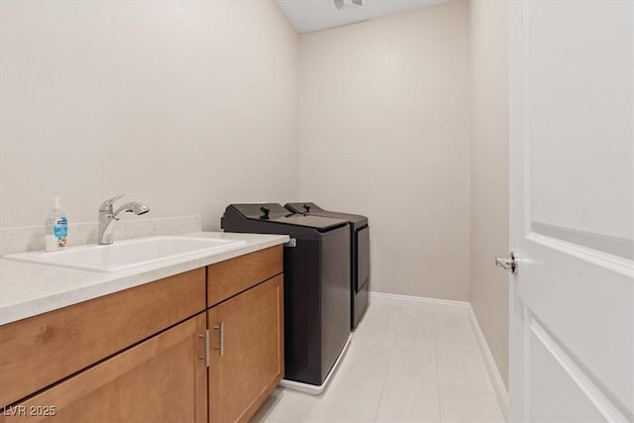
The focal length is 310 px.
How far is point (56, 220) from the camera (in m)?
1.164
